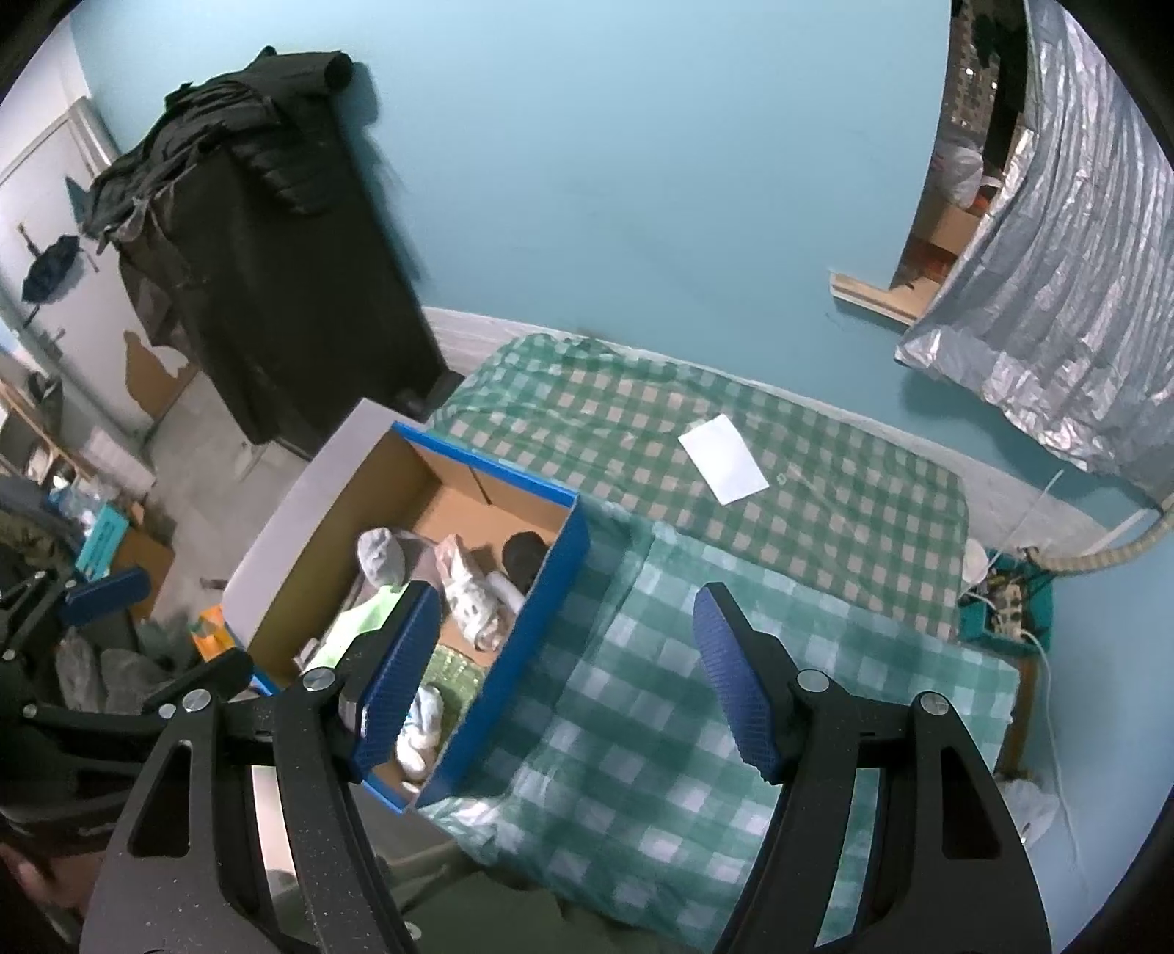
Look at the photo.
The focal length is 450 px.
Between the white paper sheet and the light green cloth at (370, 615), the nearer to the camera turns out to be the light green cloth.
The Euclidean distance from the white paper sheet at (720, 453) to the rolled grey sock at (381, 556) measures 69 cm.
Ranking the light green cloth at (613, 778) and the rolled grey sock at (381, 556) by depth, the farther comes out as the rolled grey sock.
